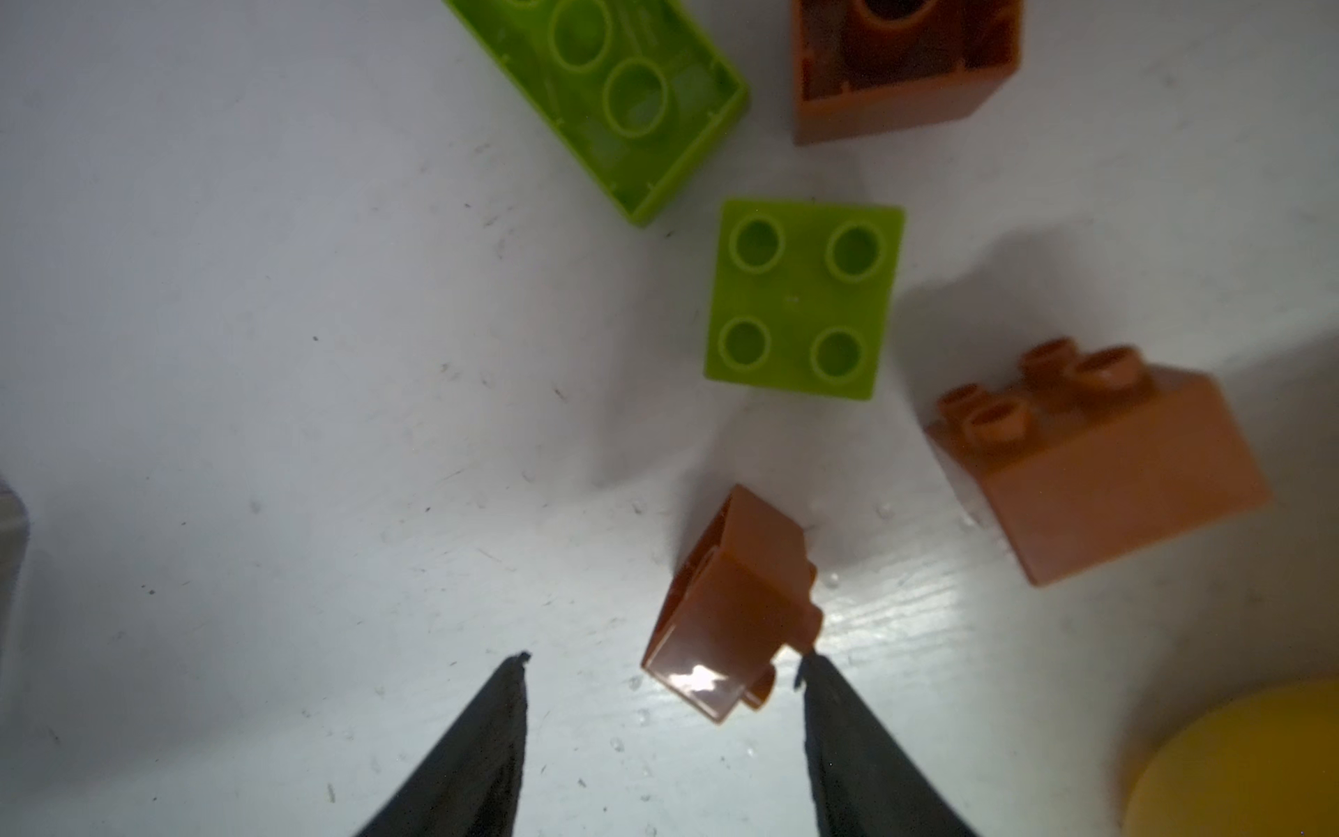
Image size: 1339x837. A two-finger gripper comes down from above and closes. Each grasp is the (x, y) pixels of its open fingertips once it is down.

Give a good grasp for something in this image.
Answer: [[656, 518], [831, 642]]

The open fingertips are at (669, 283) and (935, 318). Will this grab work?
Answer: Yes

